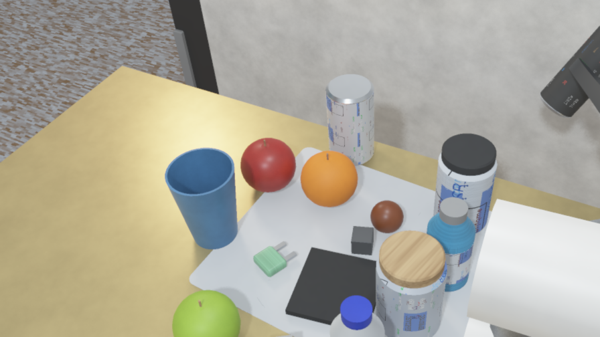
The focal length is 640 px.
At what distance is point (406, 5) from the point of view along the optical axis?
1093mm

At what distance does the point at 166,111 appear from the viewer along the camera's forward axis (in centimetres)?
106.4

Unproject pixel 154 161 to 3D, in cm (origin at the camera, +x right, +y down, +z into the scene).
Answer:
(-22.2, -1.1, 97.4)

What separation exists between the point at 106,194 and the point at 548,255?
690 millimetres

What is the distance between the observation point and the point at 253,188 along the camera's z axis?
2.999 feet

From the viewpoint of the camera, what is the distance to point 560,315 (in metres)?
0.392

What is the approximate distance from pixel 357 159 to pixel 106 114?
1.453 ft

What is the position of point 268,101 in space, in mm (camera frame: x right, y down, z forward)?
(-71, -151, 1433)

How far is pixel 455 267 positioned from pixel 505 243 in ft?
1.090

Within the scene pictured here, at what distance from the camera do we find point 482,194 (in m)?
0.765

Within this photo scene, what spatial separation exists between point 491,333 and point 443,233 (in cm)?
25.3

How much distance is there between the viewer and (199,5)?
206.1 centimetres

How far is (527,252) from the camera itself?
1.310 feet

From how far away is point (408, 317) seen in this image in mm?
671

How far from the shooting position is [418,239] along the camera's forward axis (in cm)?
67.0

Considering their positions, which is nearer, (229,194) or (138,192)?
(229,194)

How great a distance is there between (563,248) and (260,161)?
514mm

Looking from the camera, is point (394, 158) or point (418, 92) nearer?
point (394, 158)

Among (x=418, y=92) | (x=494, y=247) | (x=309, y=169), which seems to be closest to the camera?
(x=494, y=247)

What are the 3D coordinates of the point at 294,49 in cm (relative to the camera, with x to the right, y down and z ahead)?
(-1.2, -24.2, 129.1)

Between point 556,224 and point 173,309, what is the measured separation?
1.647ft

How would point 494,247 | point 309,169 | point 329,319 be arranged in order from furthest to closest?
point 309,169, point 329,319, point 494,247
